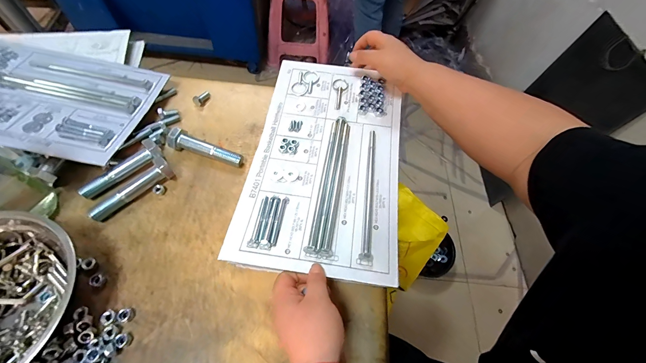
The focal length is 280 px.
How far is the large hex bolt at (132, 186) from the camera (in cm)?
42.7
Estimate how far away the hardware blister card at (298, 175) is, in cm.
44.2
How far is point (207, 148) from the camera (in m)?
0.454
